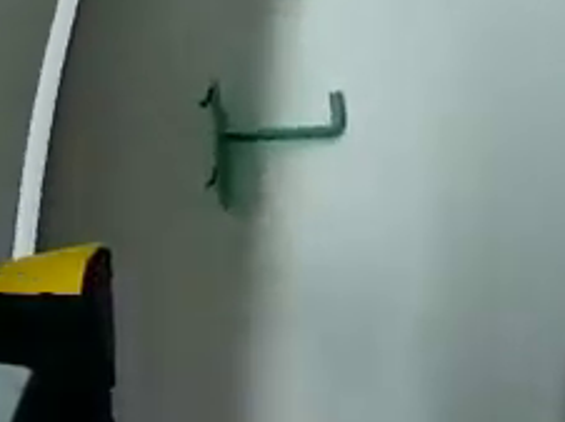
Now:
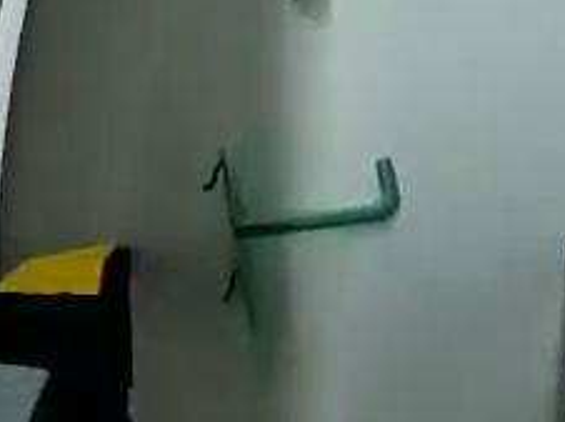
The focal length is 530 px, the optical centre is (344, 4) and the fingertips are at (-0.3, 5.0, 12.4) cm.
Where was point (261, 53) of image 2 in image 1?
[251, 14]
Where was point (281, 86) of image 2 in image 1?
[264, 37]
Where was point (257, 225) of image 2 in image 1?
[237, 133]
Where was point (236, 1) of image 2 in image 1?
out of view
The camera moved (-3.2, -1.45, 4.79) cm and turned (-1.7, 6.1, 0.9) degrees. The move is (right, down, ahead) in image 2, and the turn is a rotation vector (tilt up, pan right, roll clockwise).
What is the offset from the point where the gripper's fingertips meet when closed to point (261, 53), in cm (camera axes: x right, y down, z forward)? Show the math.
Same point in image 1: (251, 14)
Lens distortion: small
Corrected for the turn = (251, 14) rotated by (1.7, -6.1, -0.9) degrees = (192, 0)
Disparity in x = 192 - 261 = -69 px
Pixels from centre = 192 - 344 = -152 px
Depth = (focal length × move right - pixels from centre × move ahead) / disparity = (530 × (-3.2) - (-152) × 4.79) / (-69) = (-1696 - (-728.08)) / (-69) = -967.92 / (-69) = 14.0 cm
Right of the camera = (x - centre x) × depth / focal length = (261 - 344) × 14.0 / 530 = -2.2 cm
Down from the camera = (y - centre y) × depth / focal length = (53 - 4) × 14.0 / 530 = 1.3 cm
Offset = (right, down, depth) - fingertips = (-2.2, 1.3, 14.0) - (-0.3, 5.0, 12.4) = (-1.9, -3.7, 1.6) cm
If I closed now, would that point be between the fingertips? no
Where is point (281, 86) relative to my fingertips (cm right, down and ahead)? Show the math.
Same point in image 1: (264, 37)
Lens distortion: small
Corrected for the turn = (264, 37) rotated by (1.7, -6.1, -0.9) degrees = (206, 24)
Disparity in x = 206 - 281 = -75 px
Pixels from centre = 206 - 344 = -138 px
Depth = (focal length × move right - pixels from centre × move ahead) / disparity = (530 × (-3.2) - (-138) × 4.79) / (-75) = (-1696 - (-661.02)) / (-75) = -1034.98 / (-75) = 13.8 cm
Right of the camera = (x - centre x) × depth / focal length = (281 - 344) × 13.8 / 530 = -1.6 cm
Down from the camera = (y - centre y) × depth / focal length = (86 - 4) × 13.8 / 530 = 2.1 cm
Offset = (right, down, depth) - fingertips = (-1.6, 2.1, 13.8) - (-0.3, 5.0, 12.4) = (-1.3, -2.9, 1.4) cm
If I closed now, would that point be between the fingertips? no
